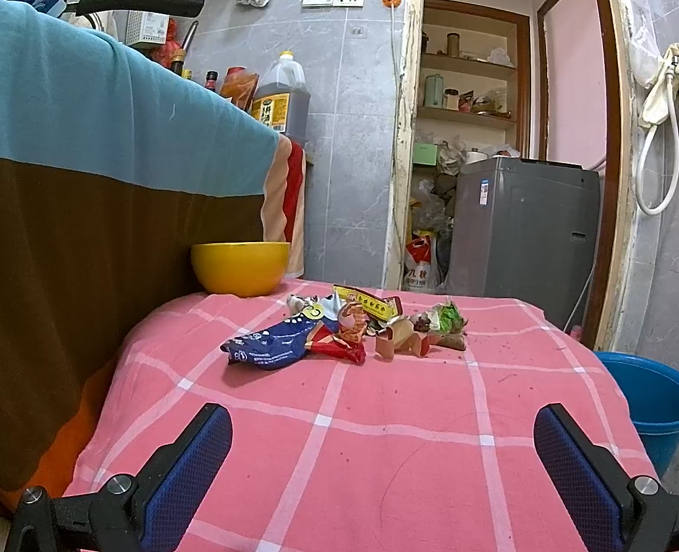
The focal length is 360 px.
Query: Determine whether the grey washing machine @ 525,236 is positioned farther from the camera than the yellow carton @ 369,304. Reply YES or NO.
Result: YES
Query: Determine whether the blue snack wrapper @ 272,345 is positioned farther from the camera than the yellow bowl @ 240,267. Reply YES or NO.
Result: NO
Query: Determine whether the surface at 362,534 is positioned farther from the camera than the surface at 167,264. Reply YES or NO.
Result: NO
Query: Determine whether the red wrapper @ 339,348 is positioned farther from the camera than the pink checked table @ 378,466. Reply YES or NO.
Result: YES
